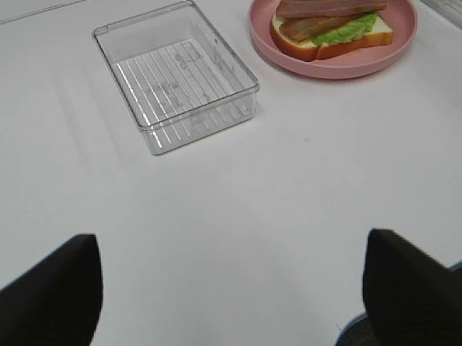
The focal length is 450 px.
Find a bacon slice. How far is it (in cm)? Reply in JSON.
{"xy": [364, 0], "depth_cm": 56.4}
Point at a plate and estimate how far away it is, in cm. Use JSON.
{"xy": [361, 62], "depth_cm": 54.4}
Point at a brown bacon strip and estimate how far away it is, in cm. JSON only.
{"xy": [300, 28], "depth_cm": 55.0}
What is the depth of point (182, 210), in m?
0.43
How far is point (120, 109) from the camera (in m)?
0.52
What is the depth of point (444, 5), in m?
0.60
